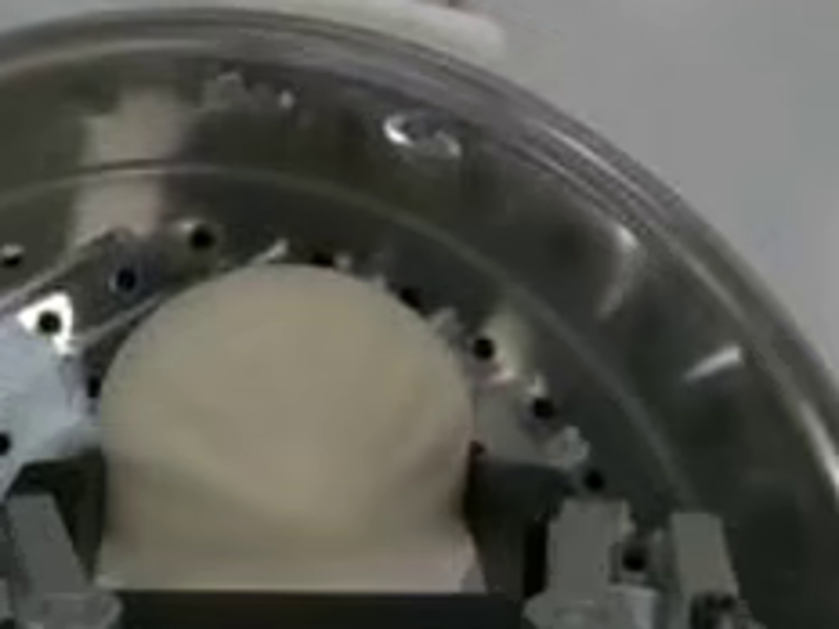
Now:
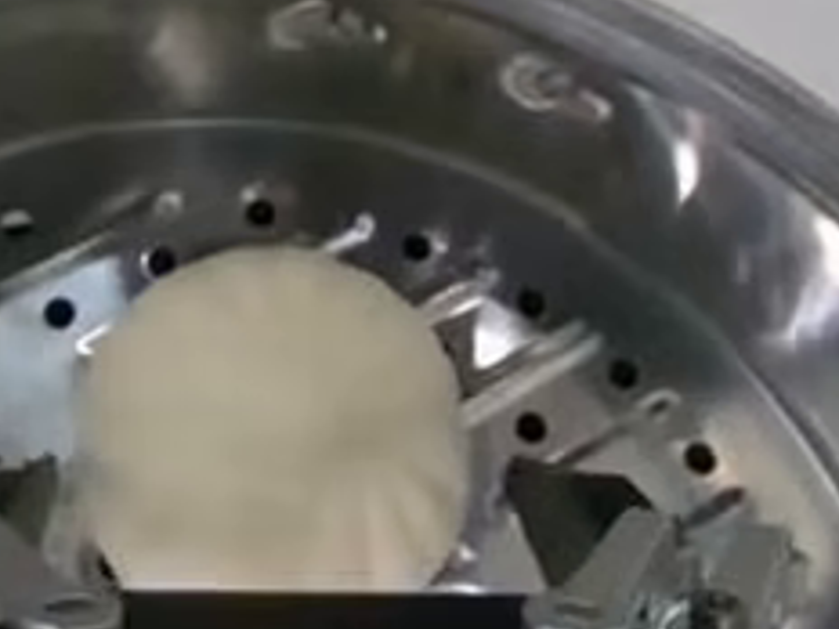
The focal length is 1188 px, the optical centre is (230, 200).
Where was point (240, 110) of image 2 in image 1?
[182, 160]
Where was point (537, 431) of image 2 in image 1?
hidden
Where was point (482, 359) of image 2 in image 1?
hidden
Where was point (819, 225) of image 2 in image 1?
[602, 223]
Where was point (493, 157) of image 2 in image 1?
[376, 187]
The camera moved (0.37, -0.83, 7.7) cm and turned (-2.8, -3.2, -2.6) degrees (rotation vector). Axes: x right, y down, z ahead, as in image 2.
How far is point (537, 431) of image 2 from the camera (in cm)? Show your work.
In image 1: hidden, so can't triangulate
Depth: about 25.0 cm
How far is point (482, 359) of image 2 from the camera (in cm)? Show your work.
In image 1: hidden, so can't triangulate
Depth: about 25.2 cm
